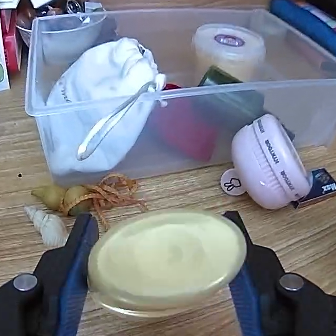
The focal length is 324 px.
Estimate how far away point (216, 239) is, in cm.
9.8
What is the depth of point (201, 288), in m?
0.085
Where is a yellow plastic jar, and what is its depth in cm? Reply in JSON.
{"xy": [166, 261], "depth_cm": 9.3}
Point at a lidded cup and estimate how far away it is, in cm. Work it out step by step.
Pixel: (229, 49)
Edges: (192, 43), (265, 58)
Size in the image = √((265 - 192)² + (58 - 43)²) = 75 px
True size ≈ 6.5 cm
Distance = focal length · true size / size in the image = 324 · 6.5 / 75 = 28.1 cm
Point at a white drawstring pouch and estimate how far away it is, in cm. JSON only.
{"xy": [108, 99], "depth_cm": 17.7}
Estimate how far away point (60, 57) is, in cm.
31.8
